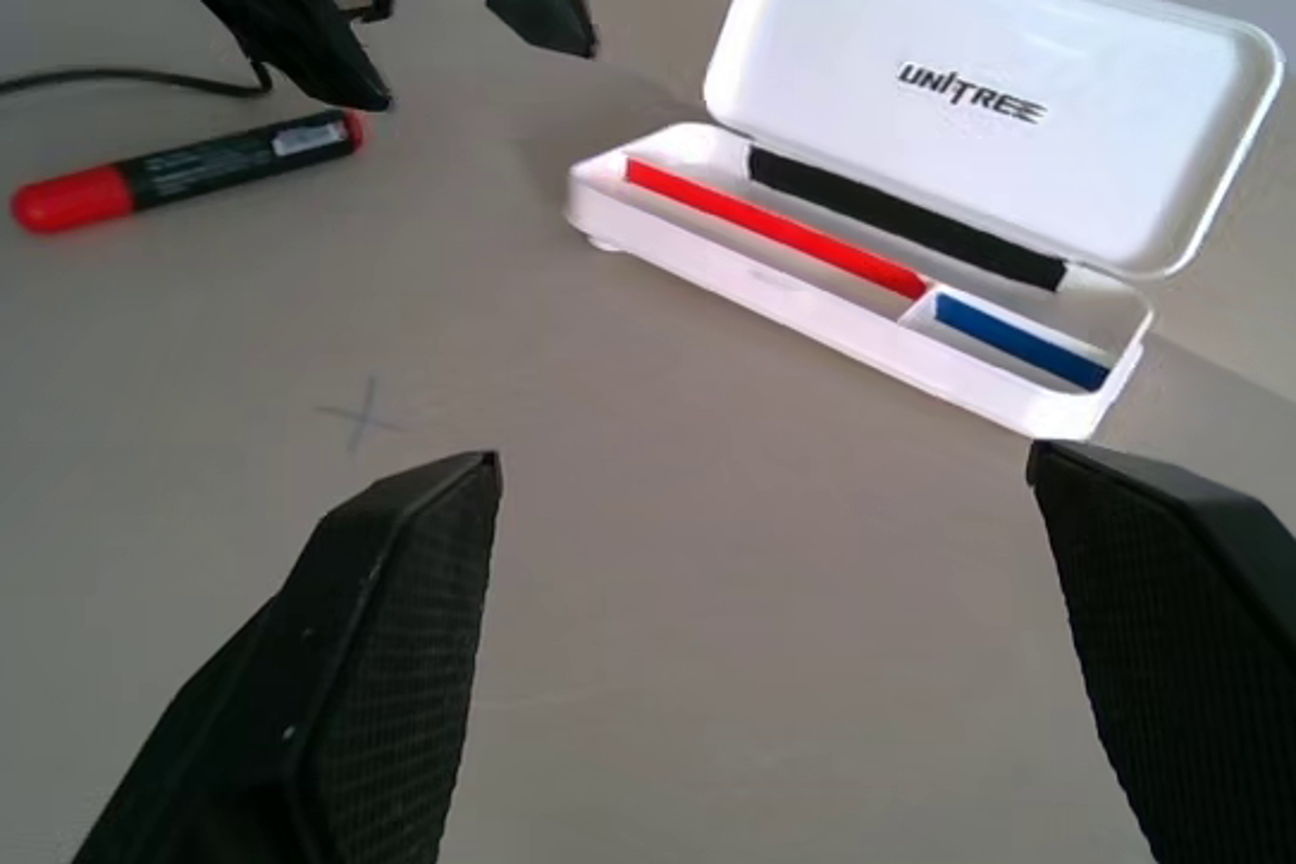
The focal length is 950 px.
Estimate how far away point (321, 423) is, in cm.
26.0
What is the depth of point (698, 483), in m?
0.26
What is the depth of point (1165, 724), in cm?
7.5
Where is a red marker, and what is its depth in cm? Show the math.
Pixel: (151, 180)
Edge pixels: (16, 216), (362, 125)
Span in the image = √((362 - 16)² + (216 - 125)²) = 358 px
Physical span ≈ 12.6 cm
Distance = focal length × physical span / span in the image = 950 × 12.6 / 358 = 33.4 cm
